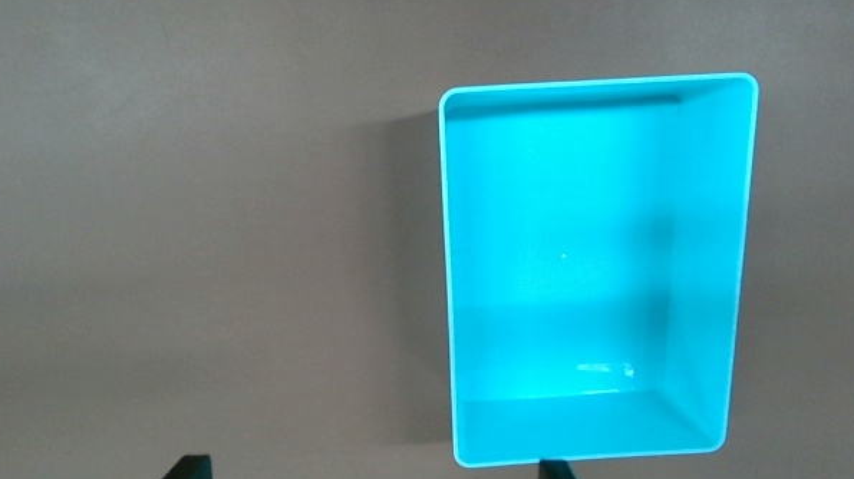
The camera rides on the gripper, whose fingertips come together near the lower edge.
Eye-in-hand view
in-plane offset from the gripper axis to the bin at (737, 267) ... 24.7 centimeters right; 3.3 centimeters up
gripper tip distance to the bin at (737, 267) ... 34.9 centimeters
